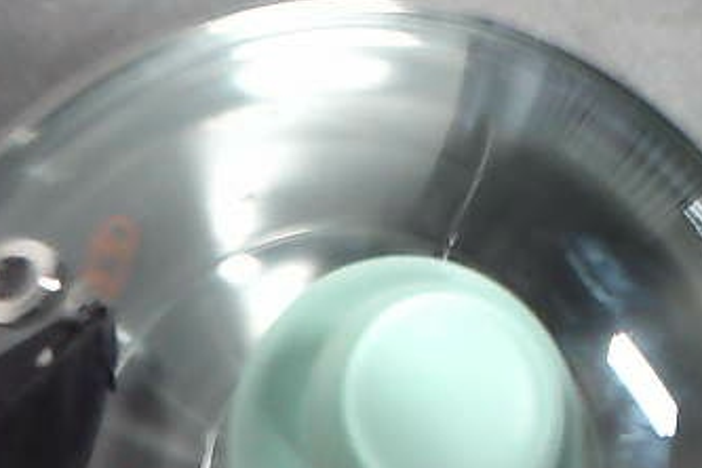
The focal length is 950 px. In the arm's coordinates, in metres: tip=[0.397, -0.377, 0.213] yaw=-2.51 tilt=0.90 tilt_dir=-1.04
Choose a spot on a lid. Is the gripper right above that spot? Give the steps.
Lid: pixel (420, 270)
Spot straight below the gripper: (436, 327)
Gap right in the picture ≈ -0.001 m
Gap up in the picture ≈ 0.011 m
Picture right, in the arm's axes = (cos(yaw), sin(yaw)) = (cos(-2.51), sin(-2.51)) = (-0.807, -0.590)
Picture up, in the arm's axes = (-sin(yaw), cos(yaw)) = (0.590, -0.807)
Move = gap right × picture right + gap up × picture up = -0.001 × (-0.807, -0.590) + 0.011 × (0.590, -0.807) = (0.007, -0.008) m
New position = tip + move = (0.397, -0.377) + (0.007, -0.008) = (0.404, -0.385) m
Distance to move = √(0.007² + (-0.008)²) = 0.011 m
Lined up (within 0.02 m)? 0.011 < 0.02, so yes
